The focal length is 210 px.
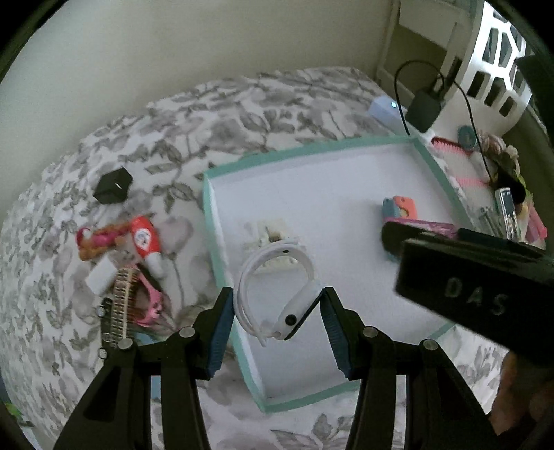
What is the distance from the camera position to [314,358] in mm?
165

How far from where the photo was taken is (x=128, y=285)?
0.16m

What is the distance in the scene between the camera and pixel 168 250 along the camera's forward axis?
8.22 inches

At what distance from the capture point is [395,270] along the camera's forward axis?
0.19 m

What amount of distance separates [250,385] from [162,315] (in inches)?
4.39

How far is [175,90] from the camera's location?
35.3 cm

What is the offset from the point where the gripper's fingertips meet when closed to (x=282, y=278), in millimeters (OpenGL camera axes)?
(6, -2, -63)

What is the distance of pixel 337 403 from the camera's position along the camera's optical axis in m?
0.15

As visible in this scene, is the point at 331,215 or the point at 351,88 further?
the point at 351,88

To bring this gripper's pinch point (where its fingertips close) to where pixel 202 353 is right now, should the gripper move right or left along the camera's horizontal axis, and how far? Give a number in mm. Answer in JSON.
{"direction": "left", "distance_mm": 27}

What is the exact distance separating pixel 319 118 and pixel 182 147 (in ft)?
0.67

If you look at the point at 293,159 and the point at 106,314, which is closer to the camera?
the point at 106,314

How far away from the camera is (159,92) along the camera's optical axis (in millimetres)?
342

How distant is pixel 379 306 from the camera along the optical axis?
0.18m

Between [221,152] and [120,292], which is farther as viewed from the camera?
[221,152]

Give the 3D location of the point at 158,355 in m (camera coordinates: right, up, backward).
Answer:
(-0.044, -0.044, -0.062)

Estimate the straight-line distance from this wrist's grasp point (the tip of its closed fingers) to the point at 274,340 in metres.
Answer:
0.07

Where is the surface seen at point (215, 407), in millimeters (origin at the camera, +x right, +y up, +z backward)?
(-57, -161, -147)

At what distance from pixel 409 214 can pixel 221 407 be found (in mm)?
272

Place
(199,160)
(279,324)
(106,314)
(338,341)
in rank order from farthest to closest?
(199,160)
(106,314)
(279,324)
(338,341)

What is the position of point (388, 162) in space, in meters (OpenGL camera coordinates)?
(0.153, 0.102, -0.248)

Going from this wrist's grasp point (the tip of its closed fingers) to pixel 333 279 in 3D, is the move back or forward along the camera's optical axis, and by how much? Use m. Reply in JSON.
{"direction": "forward", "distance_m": 0.061}

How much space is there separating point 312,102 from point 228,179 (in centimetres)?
21.1

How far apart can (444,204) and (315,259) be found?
0.20m

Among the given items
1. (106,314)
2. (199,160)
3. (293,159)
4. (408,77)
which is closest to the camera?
(106,314)

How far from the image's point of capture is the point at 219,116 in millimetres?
290

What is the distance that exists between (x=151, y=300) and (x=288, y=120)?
11.32 inches
